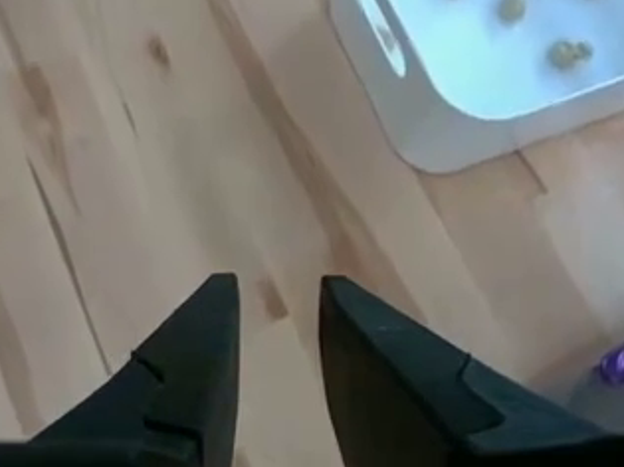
Pixel <579, 216> is further than pixel <383, 420> by how much?
=> 10.1 in behind.
Kindly provide the distance between pixel <405, 343> and pixel <579, 216>.
=> ~11.1 in
distance camera pixel <401, 97>
=> Roughly 11.5 in from the viewpoint.
What depth would a depth sensor at the camera report for pixel <270, 402>?
=> Pixel <270, 402> sits about 11.5 in away.
